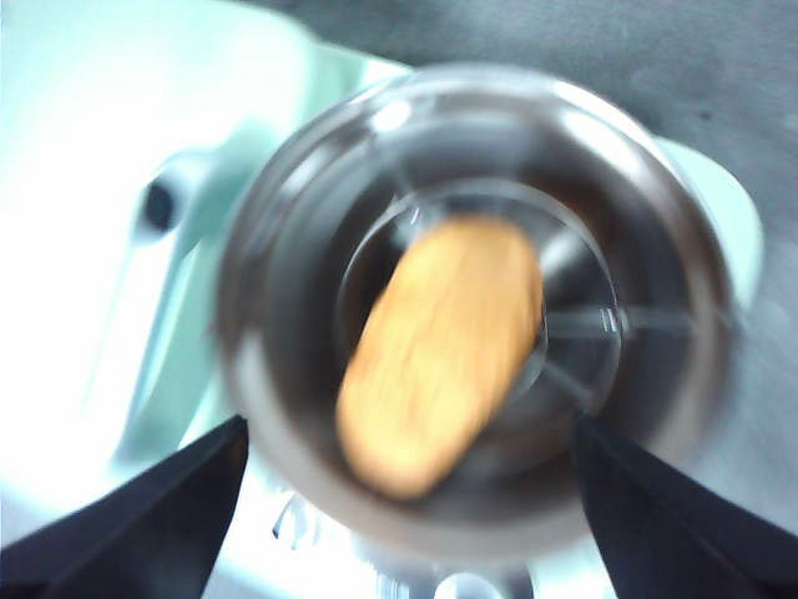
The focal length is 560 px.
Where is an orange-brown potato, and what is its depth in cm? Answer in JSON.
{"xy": [450, 330], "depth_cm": 17.4}
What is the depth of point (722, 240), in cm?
22.9
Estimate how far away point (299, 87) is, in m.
0.235
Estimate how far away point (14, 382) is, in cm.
28.4
